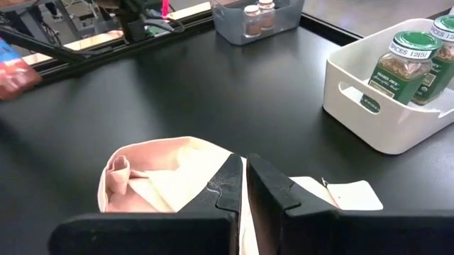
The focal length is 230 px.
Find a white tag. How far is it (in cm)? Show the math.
Position in the image: (353, 195)
Edges: (331, 195), (376, 195)
Size in the image = 376 - 331 = 45 px
Physical size ~ 4.8 cm
Distance = focal length * physical size / size in the image = 230 * 4.8 / 45 = 24.5 cm
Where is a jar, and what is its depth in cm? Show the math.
Position in the image: (404, 64)
Edges: (388, 52), (425, 75)
Size in the image = sqrt((425 - 388)**2 + (75 - 52)**2) = 44 px
Physical size ~ 4.8 cm
Distance = focal length * physical size / size in the image = 230 * 4.8 / 44 = 25.1 cm
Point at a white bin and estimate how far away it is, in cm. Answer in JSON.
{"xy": [393, 129], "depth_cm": 24.9}
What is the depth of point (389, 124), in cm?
24.7
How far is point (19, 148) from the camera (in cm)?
36.0
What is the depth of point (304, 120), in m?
0.335
